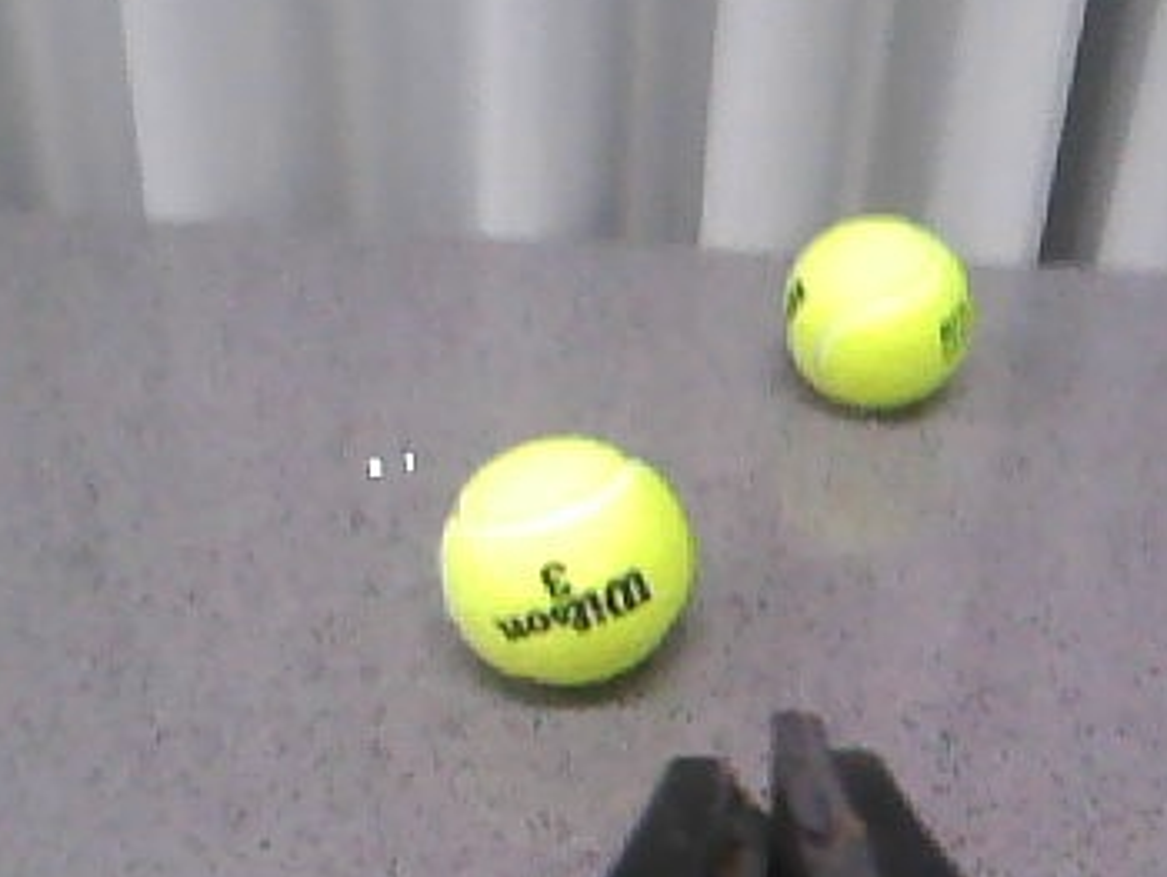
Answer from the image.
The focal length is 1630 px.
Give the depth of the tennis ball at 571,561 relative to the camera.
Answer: About 42 centimetres.
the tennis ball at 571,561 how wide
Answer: About 7 centimetres.
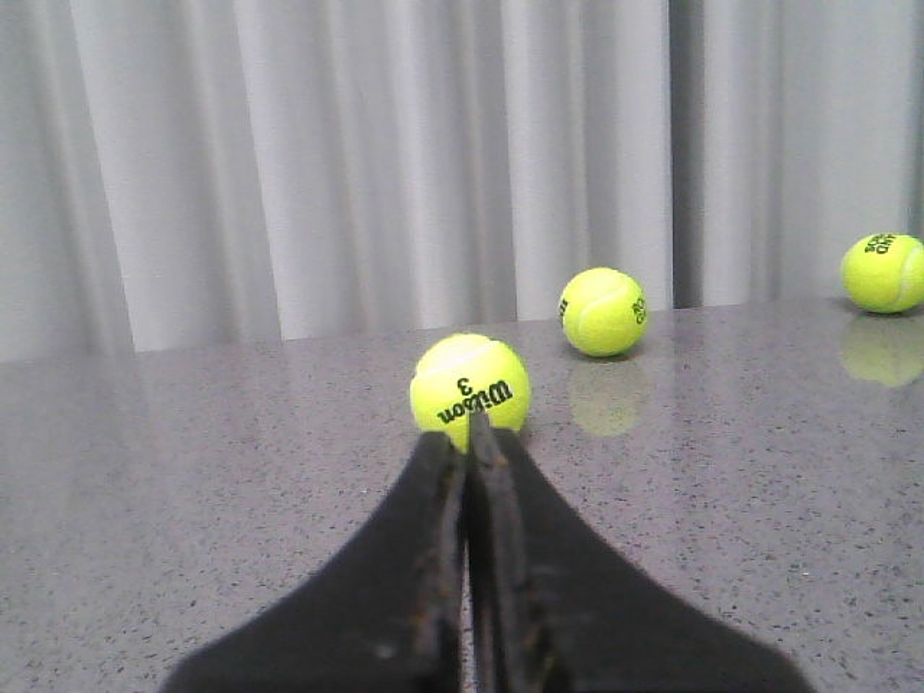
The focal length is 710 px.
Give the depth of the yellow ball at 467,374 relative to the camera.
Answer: About 37 centimetres.
